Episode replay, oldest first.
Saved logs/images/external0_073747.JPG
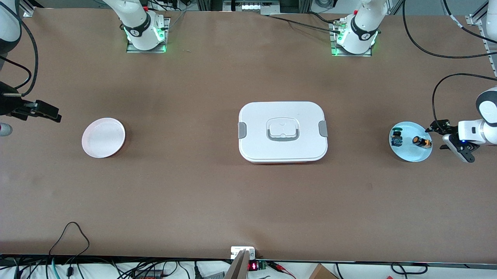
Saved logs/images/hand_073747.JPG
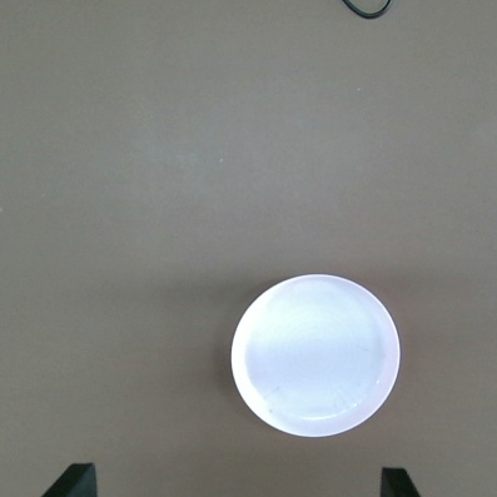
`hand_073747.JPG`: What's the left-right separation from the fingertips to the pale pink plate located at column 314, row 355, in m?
Right 0.060 meters.
